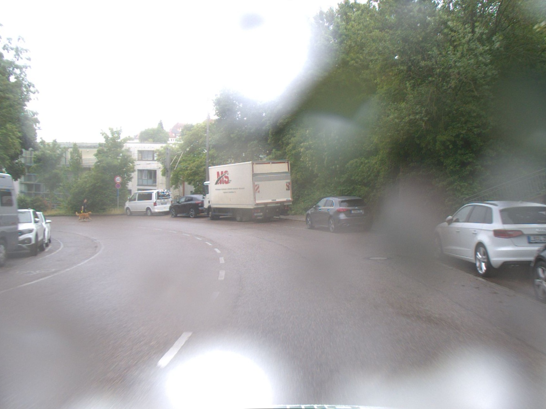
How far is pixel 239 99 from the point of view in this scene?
193 ft

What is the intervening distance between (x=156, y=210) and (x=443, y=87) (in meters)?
29.3

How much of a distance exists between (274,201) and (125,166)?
23126mm

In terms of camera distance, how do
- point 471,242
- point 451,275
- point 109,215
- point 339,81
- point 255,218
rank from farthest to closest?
point 109,215, point 339,81, point 255,218, point 471,242, point 451,275

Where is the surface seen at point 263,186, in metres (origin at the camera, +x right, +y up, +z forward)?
(-0.52, 0.96, 31.48)

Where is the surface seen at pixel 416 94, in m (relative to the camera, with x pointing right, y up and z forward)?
(5.38, 3.94, 20.51)

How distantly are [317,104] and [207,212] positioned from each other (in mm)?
11901

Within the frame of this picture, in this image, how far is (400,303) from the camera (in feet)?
26.2

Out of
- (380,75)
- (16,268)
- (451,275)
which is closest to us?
(451,275)

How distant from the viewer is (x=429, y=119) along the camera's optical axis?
21.6 meters

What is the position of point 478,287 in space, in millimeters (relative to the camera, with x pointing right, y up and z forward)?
(3480, -1338, 9247)

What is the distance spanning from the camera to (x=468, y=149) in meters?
20.8

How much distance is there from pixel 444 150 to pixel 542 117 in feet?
12.0

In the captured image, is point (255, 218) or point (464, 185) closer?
point (464, 185)

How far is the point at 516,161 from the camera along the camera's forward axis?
20915mm

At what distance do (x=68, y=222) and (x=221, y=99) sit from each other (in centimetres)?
2291

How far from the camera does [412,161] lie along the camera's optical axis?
77.5 feet

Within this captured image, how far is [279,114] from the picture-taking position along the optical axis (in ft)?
137

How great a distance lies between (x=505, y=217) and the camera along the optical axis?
1044cm

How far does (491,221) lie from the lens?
1071 centimetres

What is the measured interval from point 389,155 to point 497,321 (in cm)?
1826

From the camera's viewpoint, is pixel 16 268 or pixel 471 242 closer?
pixel 471 242

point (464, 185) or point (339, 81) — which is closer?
point (464, 185)
